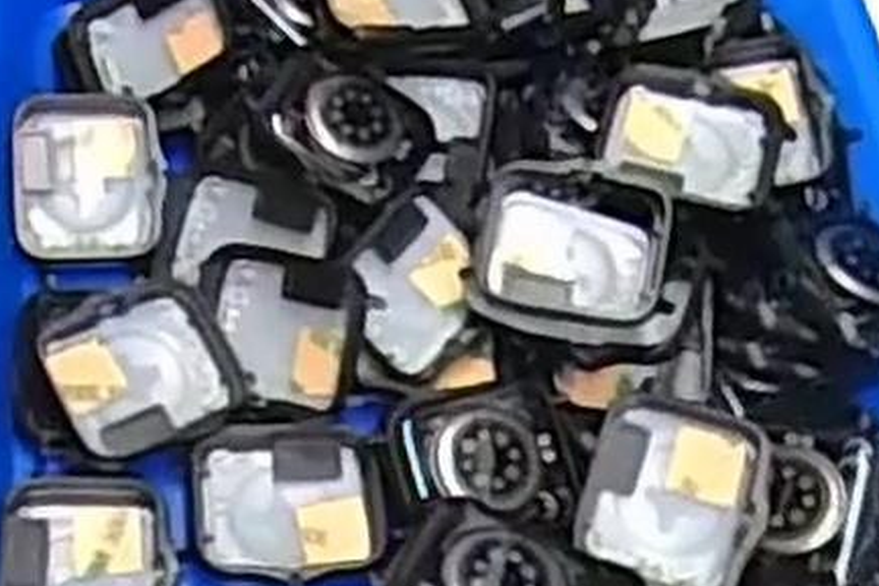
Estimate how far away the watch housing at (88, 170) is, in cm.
41.3
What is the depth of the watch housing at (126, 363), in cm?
37.2
